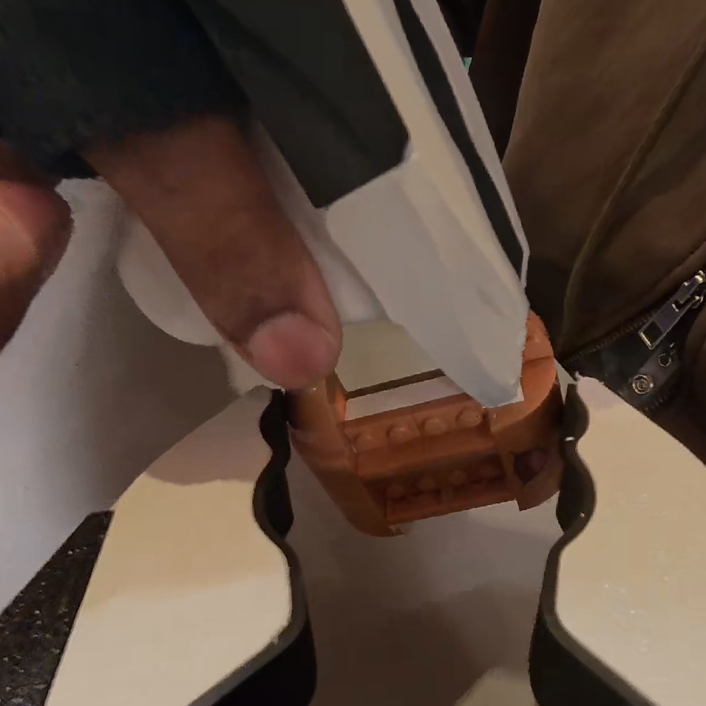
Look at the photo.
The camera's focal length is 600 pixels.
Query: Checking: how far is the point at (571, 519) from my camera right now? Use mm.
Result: Depth: 95 mm.
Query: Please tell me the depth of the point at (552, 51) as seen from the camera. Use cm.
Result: 23.3 cm.
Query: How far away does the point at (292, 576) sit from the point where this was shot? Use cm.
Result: Around 7.7 cm.
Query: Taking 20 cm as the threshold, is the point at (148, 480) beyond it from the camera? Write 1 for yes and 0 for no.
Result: 0
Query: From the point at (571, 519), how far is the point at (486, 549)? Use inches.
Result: 4.2 in or so.
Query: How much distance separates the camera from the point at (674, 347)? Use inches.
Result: Looks like 8.9 in.
